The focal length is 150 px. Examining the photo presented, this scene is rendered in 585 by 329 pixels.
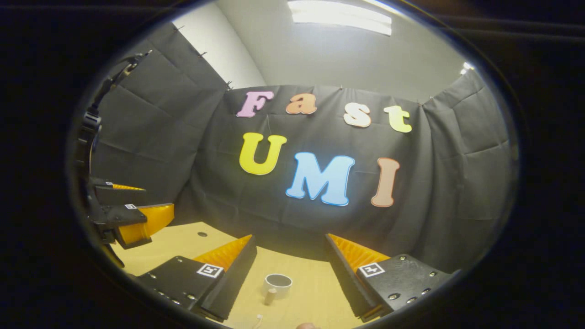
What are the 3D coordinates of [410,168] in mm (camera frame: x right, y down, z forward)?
(725, -1, 694)

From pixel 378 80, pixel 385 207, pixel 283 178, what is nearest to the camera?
pixel 385 207

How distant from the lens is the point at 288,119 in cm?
107.1

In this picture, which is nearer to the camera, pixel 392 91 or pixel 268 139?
pixel 268 139

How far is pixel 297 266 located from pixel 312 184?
500 mm

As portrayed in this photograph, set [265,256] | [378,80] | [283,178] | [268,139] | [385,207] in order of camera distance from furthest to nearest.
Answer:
[378,80]
[268,139]
[283,178]
[385,207]
[265,256]

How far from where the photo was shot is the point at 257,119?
3.674ft

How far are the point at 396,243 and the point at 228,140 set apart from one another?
55.55 inches

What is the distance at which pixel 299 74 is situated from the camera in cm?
165.2

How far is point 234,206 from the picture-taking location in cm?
86.0

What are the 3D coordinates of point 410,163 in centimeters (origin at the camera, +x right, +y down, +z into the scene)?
(74.1, -3.3, 70.4)

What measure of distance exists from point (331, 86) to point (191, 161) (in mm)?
1483

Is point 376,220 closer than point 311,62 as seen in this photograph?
Yes

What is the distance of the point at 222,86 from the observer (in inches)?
46.01

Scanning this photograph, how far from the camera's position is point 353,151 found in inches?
32.75

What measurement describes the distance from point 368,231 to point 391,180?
343mm

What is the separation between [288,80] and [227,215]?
2.101 metres

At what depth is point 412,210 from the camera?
0.597m

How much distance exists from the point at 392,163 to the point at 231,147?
1.107m

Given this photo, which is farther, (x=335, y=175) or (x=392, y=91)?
(x=392, y=91)

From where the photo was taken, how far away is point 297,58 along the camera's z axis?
1.397 metres

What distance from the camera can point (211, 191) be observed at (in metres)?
0.925

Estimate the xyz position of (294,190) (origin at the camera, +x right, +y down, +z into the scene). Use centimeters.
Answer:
(0.6, 14.2, 82.8)
